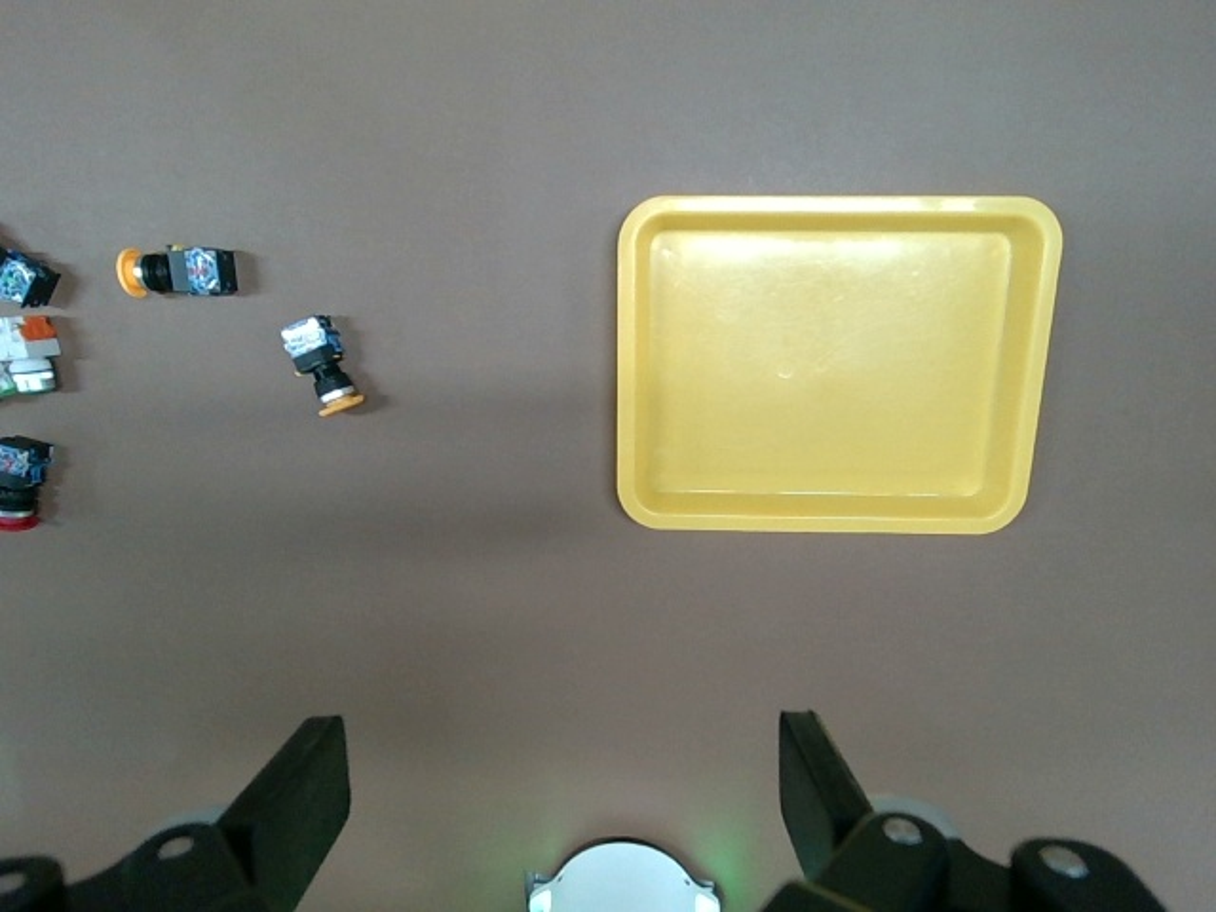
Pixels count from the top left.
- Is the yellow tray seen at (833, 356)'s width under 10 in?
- No.
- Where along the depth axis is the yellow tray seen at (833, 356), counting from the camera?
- About 59.8 cm.
